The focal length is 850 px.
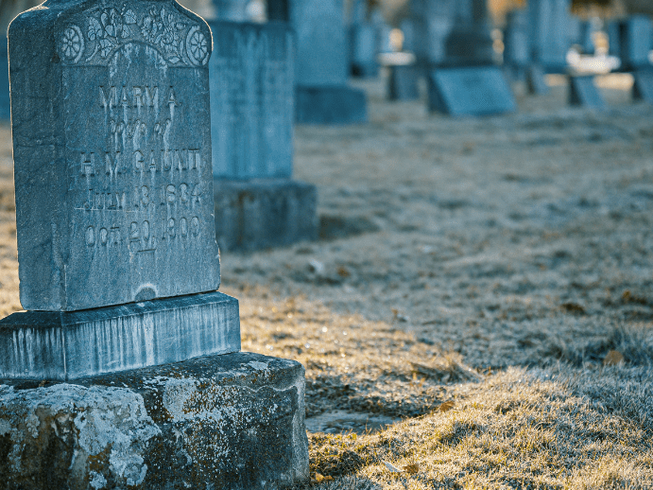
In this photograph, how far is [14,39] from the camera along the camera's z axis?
2.82 meters

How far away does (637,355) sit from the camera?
429cm

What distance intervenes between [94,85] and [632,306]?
3763 mm

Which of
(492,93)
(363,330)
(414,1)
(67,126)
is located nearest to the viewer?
(67,126)

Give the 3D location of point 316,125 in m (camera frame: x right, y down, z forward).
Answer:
(-0.17, -1.99, 14.19)

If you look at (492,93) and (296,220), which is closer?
(296,220)

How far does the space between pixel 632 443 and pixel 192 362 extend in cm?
169

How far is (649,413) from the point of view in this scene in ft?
11.5

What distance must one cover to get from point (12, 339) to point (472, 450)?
1698mm

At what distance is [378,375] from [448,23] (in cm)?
1861

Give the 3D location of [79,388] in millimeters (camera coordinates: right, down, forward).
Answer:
(-787, 457, 2706)

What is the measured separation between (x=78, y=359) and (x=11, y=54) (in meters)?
1.05

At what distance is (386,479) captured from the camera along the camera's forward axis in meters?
3.00

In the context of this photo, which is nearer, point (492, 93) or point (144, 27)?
point (144, 27)

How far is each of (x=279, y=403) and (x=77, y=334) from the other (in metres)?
0.75

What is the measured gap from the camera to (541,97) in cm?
1850

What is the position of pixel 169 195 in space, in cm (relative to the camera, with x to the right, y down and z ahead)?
(-57, -18, 308)

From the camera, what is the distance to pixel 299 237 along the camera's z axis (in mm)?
7424

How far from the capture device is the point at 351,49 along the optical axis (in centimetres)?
2665

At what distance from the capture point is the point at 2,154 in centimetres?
1063

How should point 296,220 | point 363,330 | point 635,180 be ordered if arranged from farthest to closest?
point 635,180 > point 296,220 > point 363,330

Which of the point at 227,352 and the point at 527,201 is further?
the point at 527,201

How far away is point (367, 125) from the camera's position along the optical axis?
14186 mm
